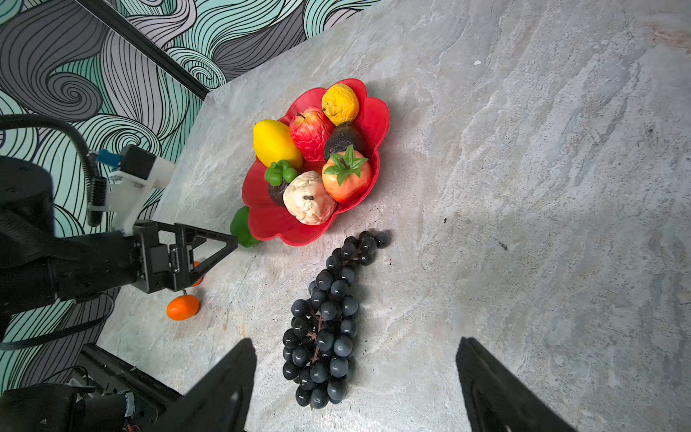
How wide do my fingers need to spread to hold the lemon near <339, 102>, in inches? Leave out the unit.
1.9
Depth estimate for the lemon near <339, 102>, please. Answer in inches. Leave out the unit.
13.2
